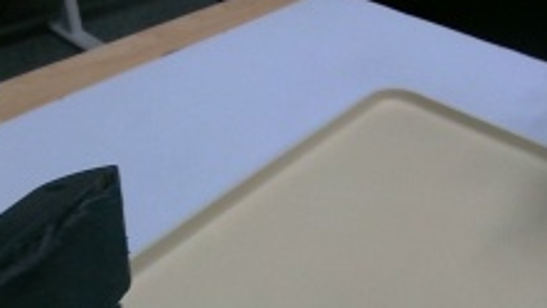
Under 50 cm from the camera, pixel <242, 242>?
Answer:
Yes.
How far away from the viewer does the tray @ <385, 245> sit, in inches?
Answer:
Roughly 13.6 in.
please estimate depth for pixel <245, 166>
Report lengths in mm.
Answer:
Roughly 411 mm.
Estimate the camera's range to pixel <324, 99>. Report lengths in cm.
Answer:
Roughly 49.3 cm.
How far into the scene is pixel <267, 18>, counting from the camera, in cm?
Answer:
Roughly 63.9 cm.
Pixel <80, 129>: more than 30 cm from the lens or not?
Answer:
Yes.
